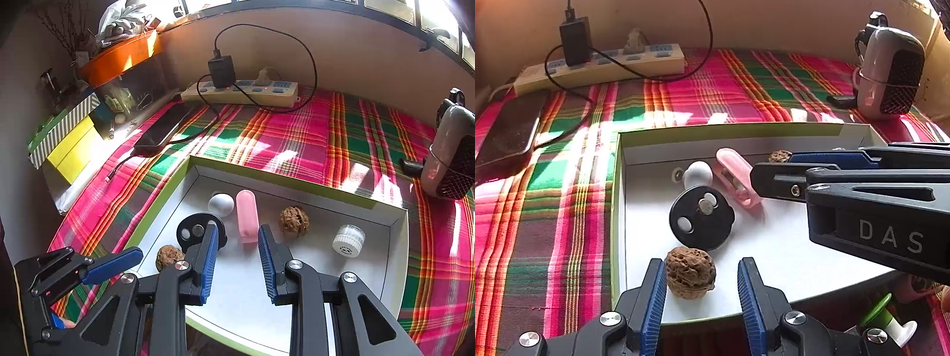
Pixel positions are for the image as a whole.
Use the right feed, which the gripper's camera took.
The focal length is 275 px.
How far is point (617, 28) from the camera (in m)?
0.392
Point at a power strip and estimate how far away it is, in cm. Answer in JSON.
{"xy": [603, 65], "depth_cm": 33.0}
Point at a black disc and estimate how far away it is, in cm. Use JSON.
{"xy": [701, 216], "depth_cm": 17.0}
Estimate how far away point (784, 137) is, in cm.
23.2
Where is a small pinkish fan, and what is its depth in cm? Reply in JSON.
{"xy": [888, 76], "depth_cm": 25.7}
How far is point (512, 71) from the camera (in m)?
0.385
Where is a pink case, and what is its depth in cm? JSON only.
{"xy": [737, 178], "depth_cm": 19.1}
